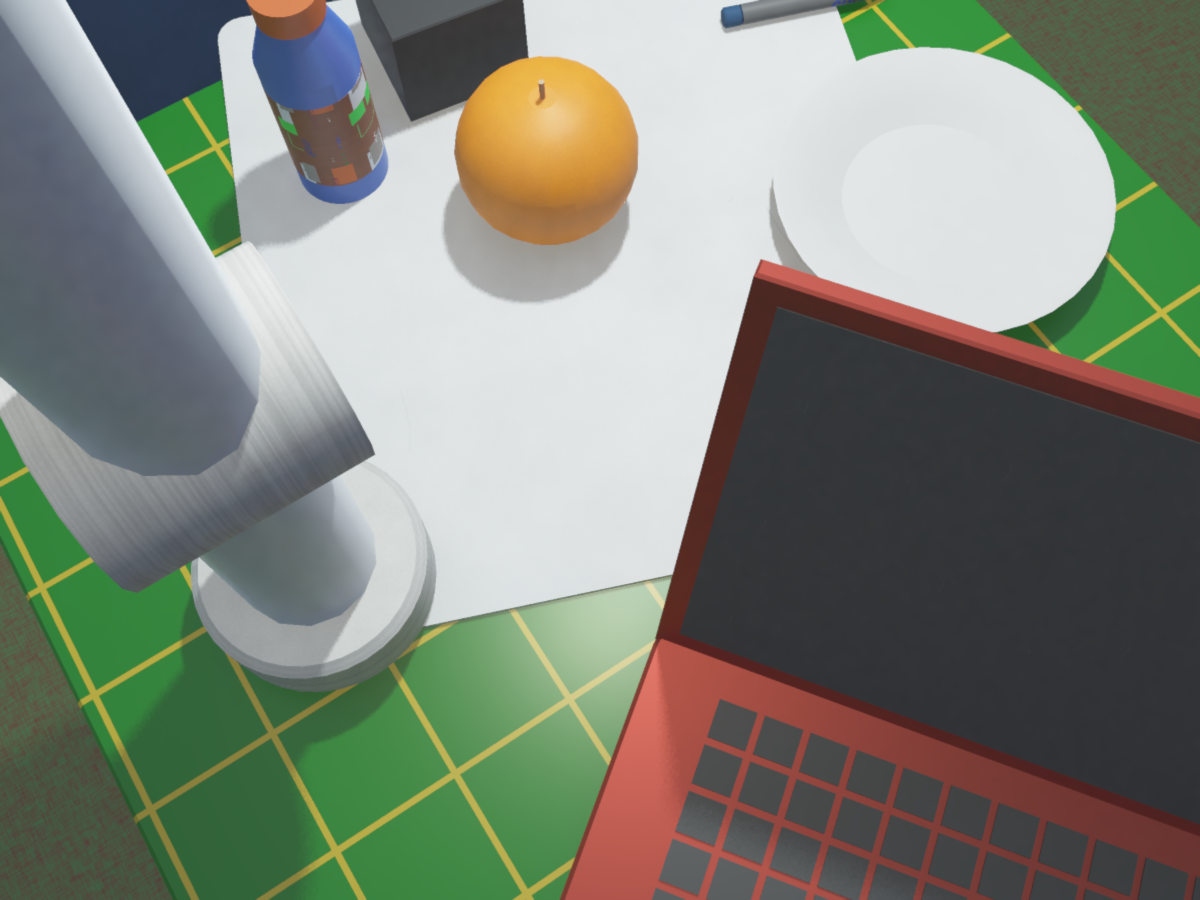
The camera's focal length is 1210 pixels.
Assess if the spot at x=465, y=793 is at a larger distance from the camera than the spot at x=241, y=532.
Yes.
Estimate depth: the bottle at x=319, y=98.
Approximately 51.3 centimetres.
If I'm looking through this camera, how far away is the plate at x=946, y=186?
Somewhere near 58.0 centimetres.
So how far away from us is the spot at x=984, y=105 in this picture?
Roughly 59.0 centimetres from the viewpoint.
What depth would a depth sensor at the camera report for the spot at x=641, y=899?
The camera is 45.6 centimetres from the spot at x=641, y=899.
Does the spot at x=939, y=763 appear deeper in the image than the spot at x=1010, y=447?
Yes.
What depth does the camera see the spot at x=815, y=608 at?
Around 44.1 centimetres.
